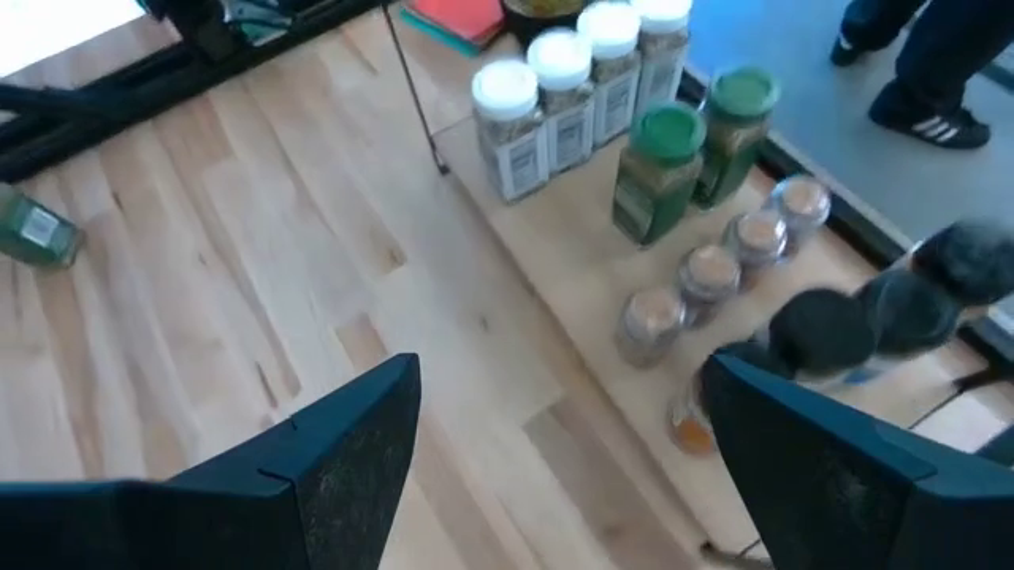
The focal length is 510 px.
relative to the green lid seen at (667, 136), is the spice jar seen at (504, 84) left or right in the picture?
Left.
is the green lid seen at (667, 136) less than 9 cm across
Yes.
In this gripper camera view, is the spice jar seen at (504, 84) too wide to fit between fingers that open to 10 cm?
No.
